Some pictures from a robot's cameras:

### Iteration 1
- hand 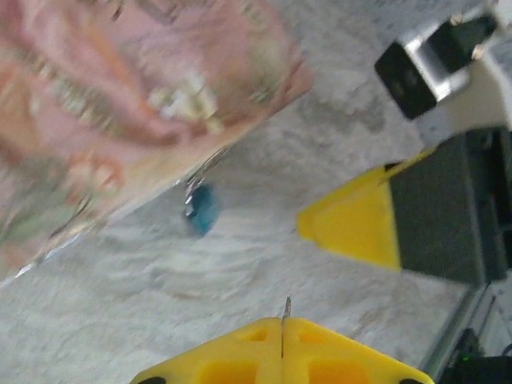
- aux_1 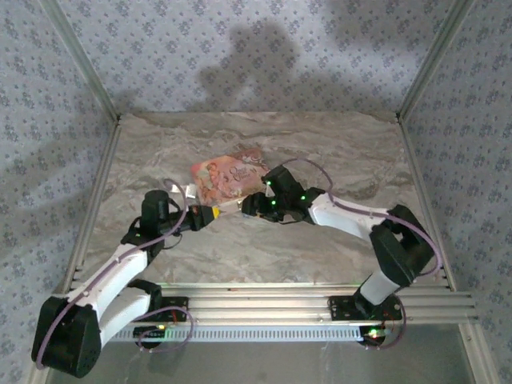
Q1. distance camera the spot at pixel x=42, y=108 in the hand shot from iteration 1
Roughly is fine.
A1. 5 inches

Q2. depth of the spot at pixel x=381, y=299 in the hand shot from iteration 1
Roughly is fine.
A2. 16 inches


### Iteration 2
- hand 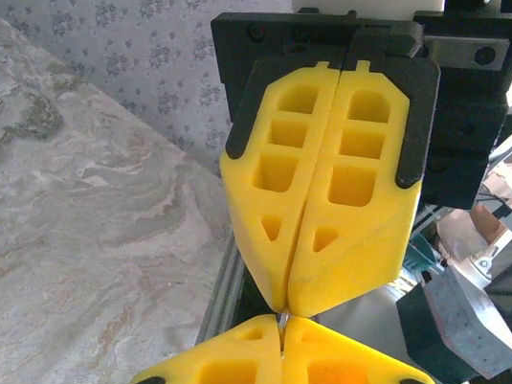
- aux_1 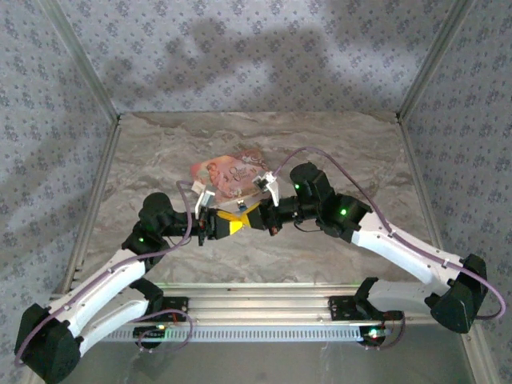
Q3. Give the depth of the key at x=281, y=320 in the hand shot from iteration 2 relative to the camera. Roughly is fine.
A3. 3 inches

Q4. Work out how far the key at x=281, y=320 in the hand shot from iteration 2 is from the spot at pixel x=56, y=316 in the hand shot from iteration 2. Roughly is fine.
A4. 13 inches

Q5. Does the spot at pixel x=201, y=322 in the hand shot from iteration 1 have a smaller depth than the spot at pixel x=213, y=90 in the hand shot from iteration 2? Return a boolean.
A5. true

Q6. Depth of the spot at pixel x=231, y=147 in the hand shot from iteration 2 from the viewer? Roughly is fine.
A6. 4 inches

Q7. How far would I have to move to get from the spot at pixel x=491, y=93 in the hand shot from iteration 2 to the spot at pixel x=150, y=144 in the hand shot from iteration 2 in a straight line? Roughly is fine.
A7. 24 inches

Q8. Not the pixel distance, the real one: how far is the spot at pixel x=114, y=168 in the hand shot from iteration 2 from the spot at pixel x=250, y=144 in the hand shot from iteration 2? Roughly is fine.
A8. 19 inches

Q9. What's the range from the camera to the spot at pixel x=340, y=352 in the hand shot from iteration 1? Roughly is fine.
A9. 3 inches

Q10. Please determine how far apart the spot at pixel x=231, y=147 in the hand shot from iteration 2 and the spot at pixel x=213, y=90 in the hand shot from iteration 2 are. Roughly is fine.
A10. 26 inches

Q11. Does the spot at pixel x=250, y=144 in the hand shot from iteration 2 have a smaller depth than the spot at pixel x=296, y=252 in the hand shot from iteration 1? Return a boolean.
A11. true

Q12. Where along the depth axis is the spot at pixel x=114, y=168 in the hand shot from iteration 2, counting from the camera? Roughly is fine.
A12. 22 inches

